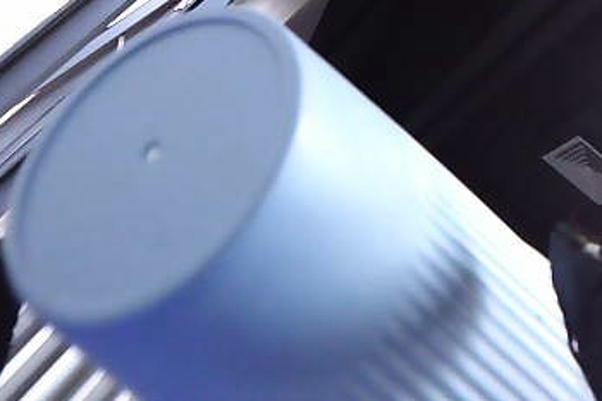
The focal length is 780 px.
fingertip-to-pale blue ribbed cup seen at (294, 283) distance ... 0.036 m
